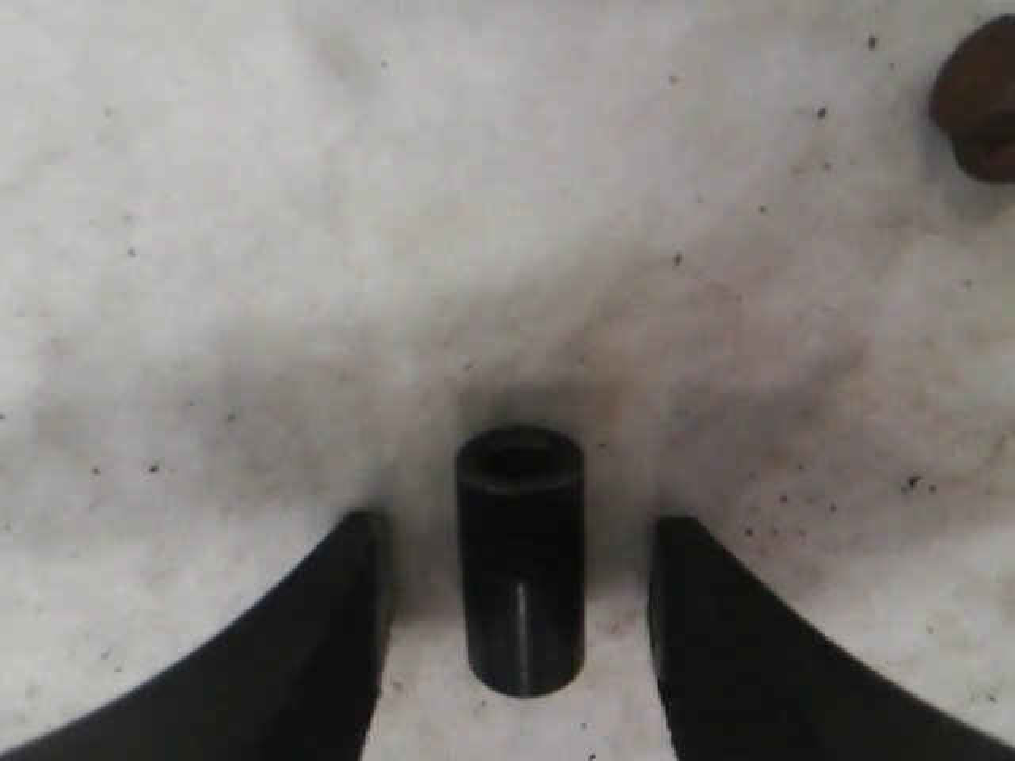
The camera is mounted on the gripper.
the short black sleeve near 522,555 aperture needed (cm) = 1.7
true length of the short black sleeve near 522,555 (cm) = 3.9
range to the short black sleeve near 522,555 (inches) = 4.1
